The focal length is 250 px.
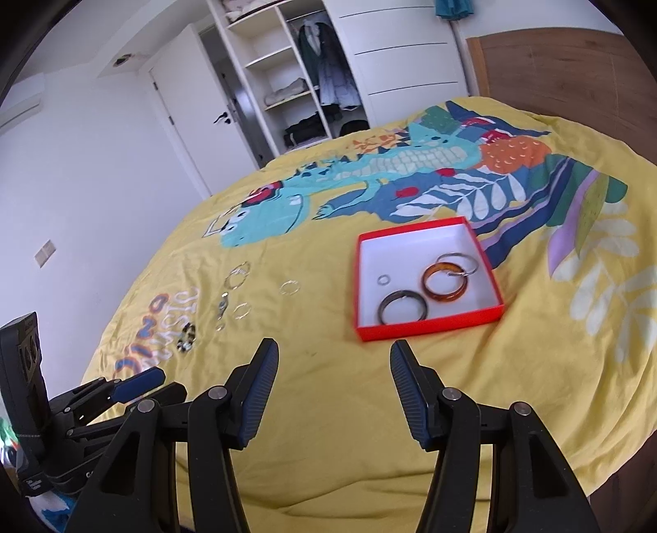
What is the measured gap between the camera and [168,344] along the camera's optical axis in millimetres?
471

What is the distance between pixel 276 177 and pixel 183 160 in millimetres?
1769

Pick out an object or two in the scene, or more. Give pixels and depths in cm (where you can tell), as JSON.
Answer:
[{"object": "red box", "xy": [427, 324], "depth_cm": 30.1}, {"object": "yellow bedspread", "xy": [328, 410], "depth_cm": 28.5}, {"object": "amber bangle", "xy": [445, 282]}, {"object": "dark bangle", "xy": [402, 306]}]

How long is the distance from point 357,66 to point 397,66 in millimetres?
254

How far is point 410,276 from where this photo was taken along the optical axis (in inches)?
15.76

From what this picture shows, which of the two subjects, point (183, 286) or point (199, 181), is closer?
point (183, 286)

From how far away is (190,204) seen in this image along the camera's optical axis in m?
2.152

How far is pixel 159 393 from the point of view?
13.8 centimetres

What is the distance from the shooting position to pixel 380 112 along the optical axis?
4.390ft

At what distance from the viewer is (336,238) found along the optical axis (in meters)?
0.543

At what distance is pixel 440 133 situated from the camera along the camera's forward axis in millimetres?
849

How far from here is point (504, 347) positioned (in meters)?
0.256

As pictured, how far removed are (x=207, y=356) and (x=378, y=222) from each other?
439 mm

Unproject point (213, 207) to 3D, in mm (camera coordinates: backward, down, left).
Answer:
(-1122, -362, 598)

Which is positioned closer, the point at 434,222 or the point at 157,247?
the point at 434,222

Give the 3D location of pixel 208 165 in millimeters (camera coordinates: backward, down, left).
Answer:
(-2020, -1095, 1193)

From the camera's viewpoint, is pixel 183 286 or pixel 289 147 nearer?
pixel 183 286

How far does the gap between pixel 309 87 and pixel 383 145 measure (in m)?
0.908
